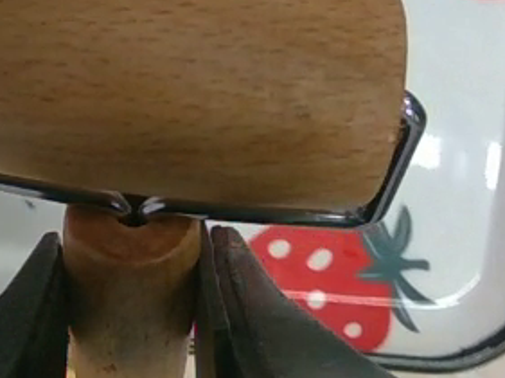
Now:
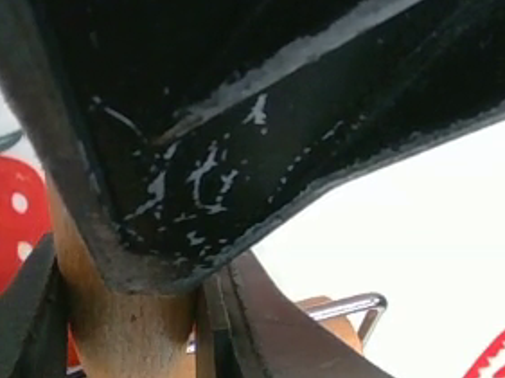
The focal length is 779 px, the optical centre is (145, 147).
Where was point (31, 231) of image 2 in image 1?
out of view
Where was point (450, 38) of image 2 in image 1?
out of view
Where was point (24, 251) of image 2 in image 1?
out of view
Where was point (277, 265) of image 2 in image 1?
out of view
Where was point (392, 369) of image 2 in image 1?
out of view
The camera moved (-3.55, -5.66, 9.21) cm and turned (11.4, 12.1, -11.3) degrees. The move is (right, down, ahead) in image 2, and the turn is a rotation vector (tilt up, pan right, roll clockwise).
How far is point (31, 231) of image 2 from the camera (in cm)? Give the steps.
Match in image 1: out of view, so can't triangulate
Estimated depth ≈ 20.4 cm
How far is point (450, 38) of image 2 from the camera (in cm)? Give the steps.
Match in image 1: out of view, so can't triangulate
Estimated depth ≈ 6.9 cm
